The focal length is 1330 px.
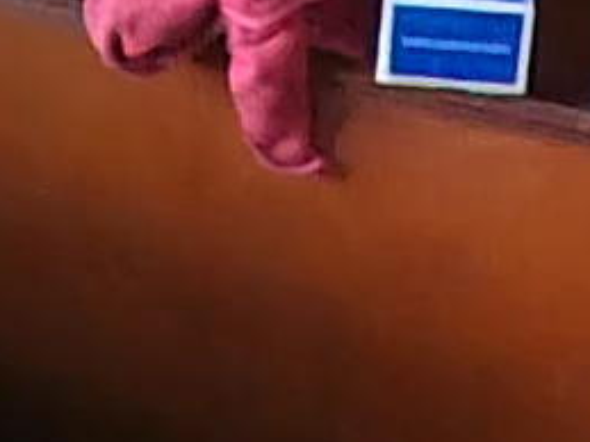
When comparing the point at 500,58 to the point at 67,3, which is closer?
the point at 500,58

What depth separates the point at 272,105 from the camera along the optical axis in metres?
0.598

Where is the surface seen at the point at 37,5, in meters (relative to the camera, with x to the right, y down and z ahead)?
(-0.124, -0.104, 0.639)

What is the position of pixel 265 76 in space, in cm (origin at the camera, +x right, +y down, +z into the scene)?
(-1.3, -6.4, 58.8)

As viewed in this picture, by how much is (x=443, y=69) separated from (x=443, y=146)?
0.038 metres

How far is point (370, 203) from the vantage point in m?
0.630

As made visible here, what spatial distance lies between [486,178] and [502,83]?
0.050 metres

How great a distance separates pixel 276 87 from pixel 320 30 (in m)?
0.033

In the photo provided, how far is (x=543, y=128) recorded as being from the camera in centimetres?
58.0

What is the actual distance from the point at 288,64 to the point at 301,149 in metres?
0.047

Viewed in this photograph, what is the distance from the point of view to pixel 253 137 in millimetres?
615

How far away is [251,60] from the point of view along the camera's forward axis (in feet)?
1.914

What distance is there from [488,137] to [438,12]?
63 millimetres

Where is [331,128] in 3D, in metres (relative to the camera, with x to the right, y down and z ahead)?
(0.017, -0.042, 0.605)

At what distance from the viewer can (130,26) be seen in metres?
0.587

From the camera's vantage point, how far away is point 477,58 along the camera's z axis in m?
0.573

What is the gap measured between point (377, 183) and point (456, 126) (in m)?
0.052

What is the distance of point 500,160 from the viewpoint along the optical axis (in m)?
0.595

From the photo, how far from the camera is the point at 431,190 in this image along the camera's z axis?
2.027 ft
